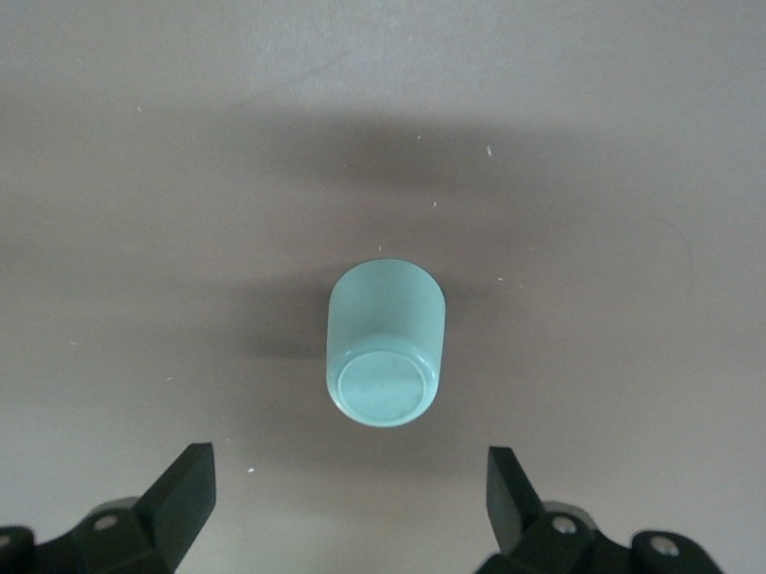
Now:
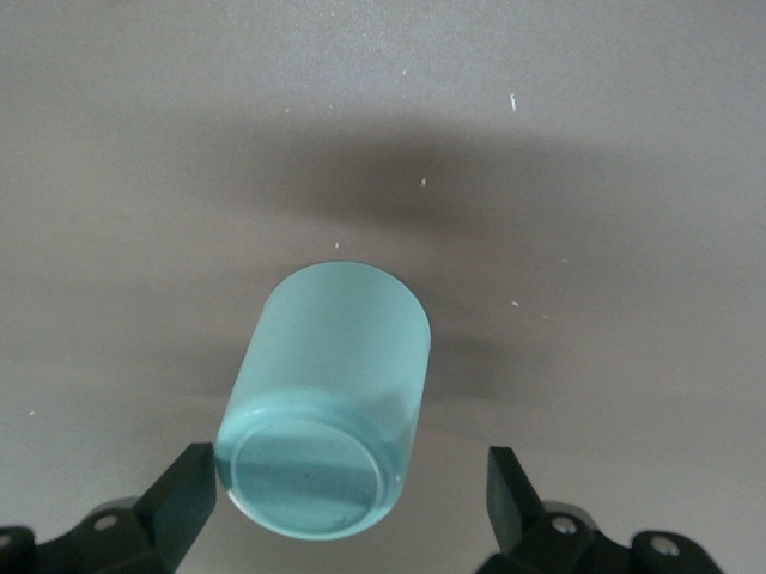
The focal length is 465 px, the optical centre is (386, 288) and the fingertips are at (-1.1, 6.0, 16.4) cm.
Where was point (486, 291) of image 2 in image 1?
[481, 272]
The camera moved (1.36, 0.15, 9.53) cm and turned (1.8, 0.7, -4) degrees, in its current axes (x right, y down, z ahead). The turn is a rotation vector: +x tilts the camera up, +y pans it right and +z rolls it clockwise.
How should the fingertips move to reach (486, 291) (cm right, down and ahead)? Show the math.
Same point in image 1: (481, 272)
Lens distortion: small, but the point shifts too little to triangulate reliably
Estimated depth ≈ 19.5 cm
Right of the camera = (x - centre x) × depth / focal length = (486 - 386) × 19.5 / 465 = 4.2 cm
Down from the camera = (y - centre y) × depth / focal length = (291 - 288) × 19.5 / 465 = 0.1 cm
From the fingertips = (right, down, depth) - fingertips = (4.2, 0.1, 19.5) - (-1.1, 6.0, 16.4) = (5.3, -5.9, 3.1) cm
Would the fingertips close on that exact spot? no
